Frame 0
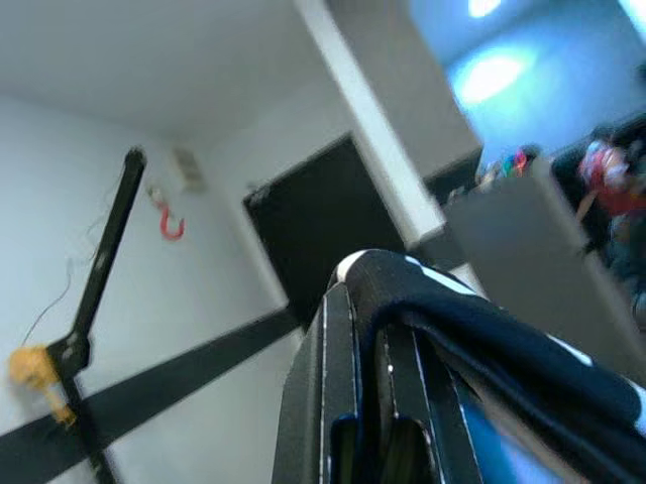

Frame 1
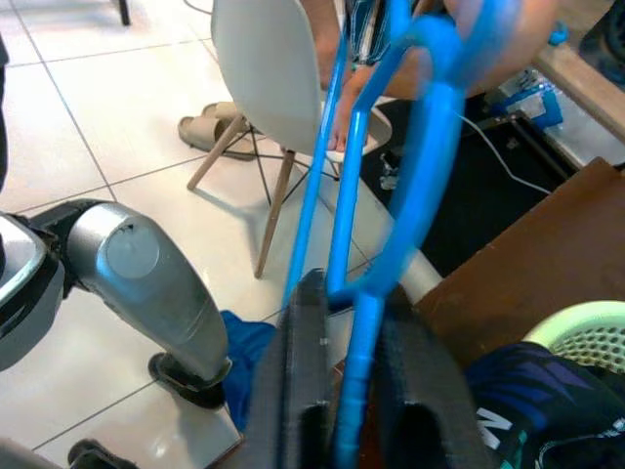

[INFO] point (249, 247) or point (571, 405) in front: point (571, 405)
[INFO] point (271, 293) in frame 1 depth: 111.5 cm
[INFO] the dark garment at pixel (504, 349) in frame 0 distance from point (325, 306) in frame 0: 3.8 cm
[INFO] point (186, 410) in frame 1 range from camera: 90.4 cm
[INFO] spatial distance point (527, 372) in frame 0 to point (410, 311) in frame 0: 2.4 cm
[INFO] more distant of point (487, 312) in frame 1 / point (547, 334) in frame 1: point (487, 312) in frame 1
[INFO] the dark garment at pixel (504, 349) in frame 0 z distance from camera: 7.6 cm
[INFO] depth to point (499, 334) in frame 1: 38.1 cm
